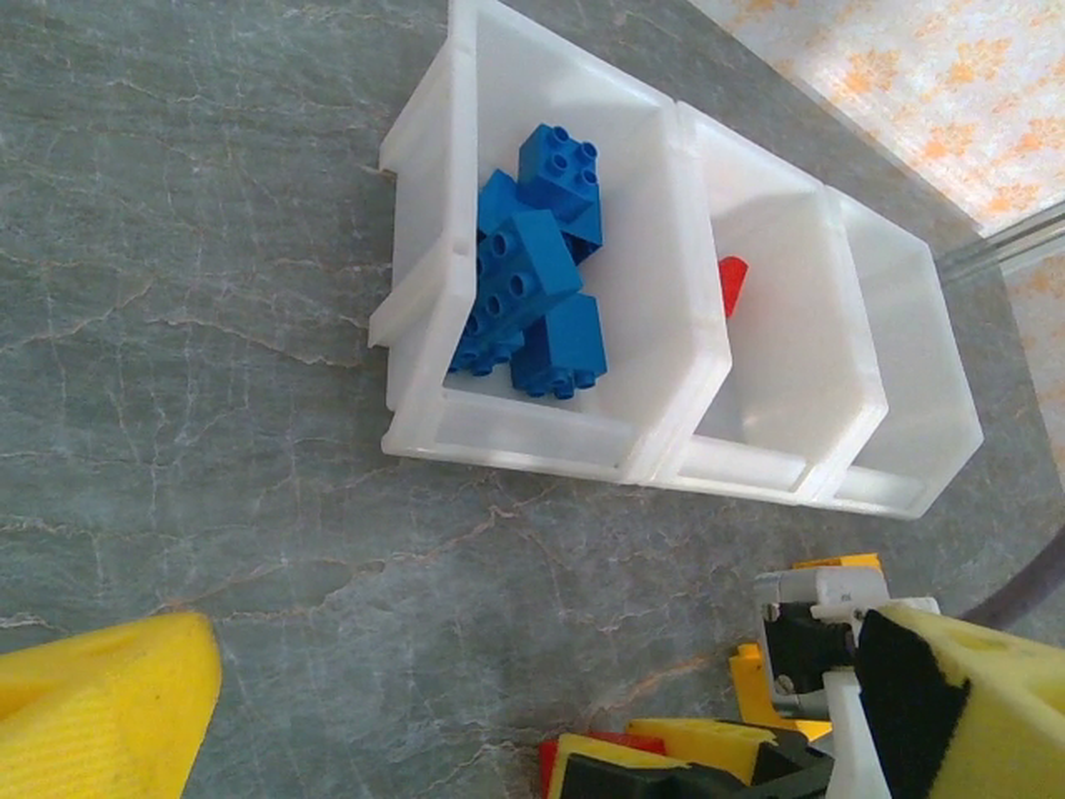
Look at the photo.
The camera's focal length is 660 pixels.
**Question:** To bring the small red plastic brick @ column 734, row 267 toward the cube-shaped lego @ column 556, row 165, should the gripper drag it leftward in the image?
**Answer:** Yes

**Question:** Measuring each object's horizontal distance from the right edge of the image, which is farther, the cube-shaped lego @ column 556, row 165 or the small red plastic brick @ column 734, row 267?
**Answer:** The cube-shaped lego

